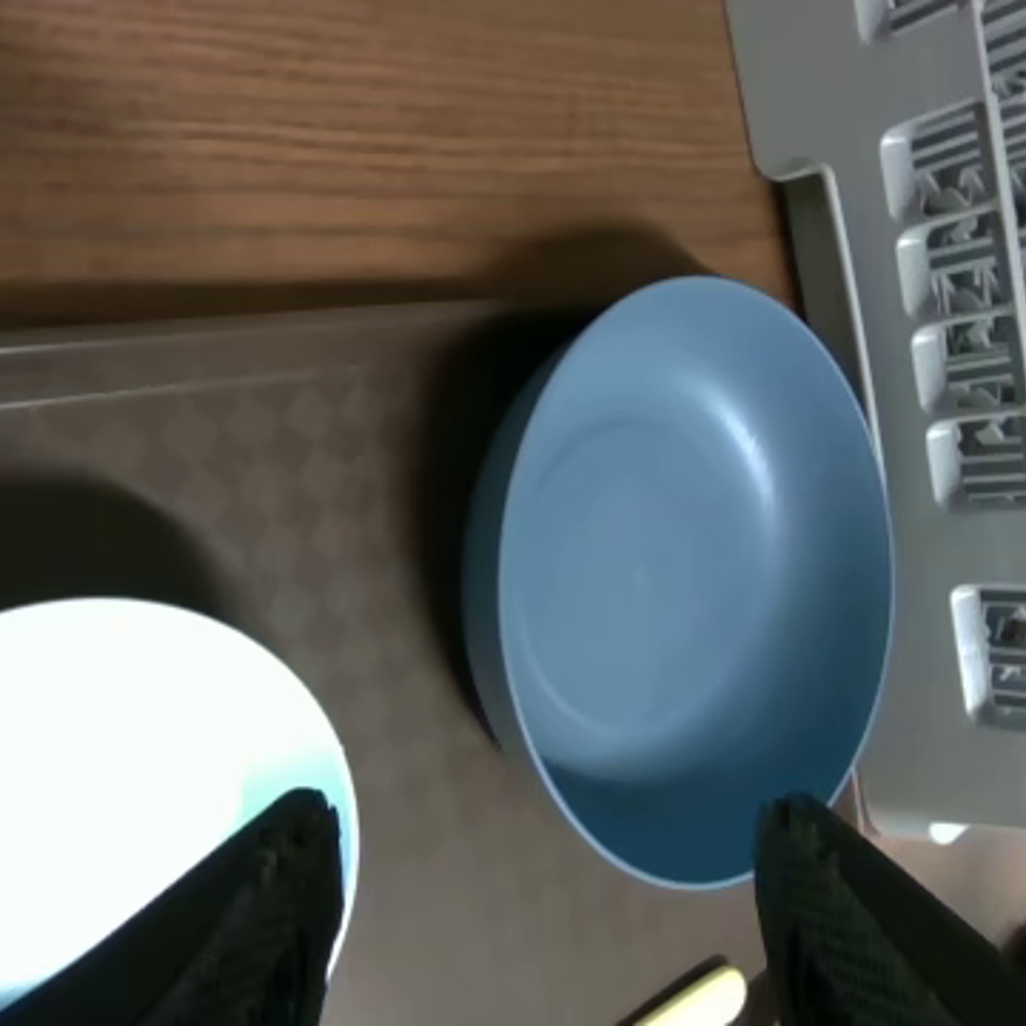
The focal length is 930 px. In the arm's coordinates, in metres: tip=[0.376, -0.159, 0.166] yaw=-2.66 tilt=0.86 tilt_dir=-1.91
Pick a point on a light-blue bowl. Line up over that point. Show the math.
Light-blue bowl: pixel (682, 545)
Going straight down, the gripper lands at: (86, 695)
Gap right in the image ≈ 0.218 m
Gap up in the image ≈ 0.045 m
Image right, in the arm's axes = (cos(yaw), sin(yaw)) = (cos(-2.66), sin(-2.66)) = (-0.886, -0.463)
Image up, in the arm's axes = (-sin(yaw), cos(yaw)) = (0.463, -0.886)
Move = gap right × image right + gap up × image up = 0.218 × (-0.886, -0.463) + 0.045 × (0.463, -0.886) = (-0.172, -0.141) m
New position = tip + move = (0.376, -0.159) + (-0.172, -0.141) = (0.204, -0.300) m
Distance to move = √((-0.172)² + (-0.141)²) = 0.222 m
Lined up to begin with (within 0.02 m)? 0.222 ≥ 0.02, so no
